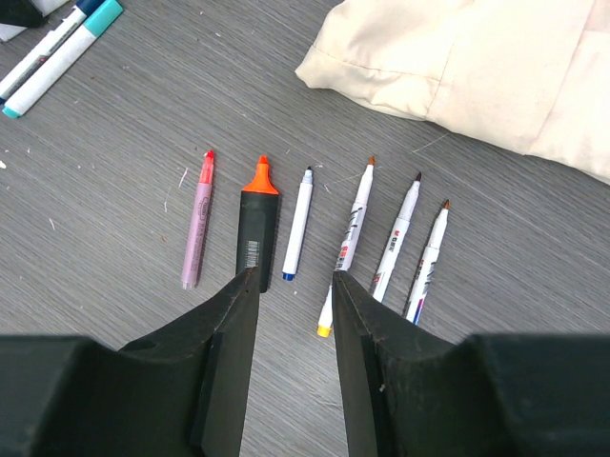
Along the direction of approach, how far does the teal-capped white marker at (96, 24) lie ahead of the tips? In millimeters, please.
Around 221 millimeters

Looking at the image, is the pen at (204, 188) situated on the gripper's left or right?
Left

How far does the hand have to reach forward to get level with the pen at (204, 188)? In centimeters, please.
Around 12.0 centimeters

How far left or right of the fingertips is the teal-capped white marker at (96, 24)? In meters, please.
0.153 meters to the left

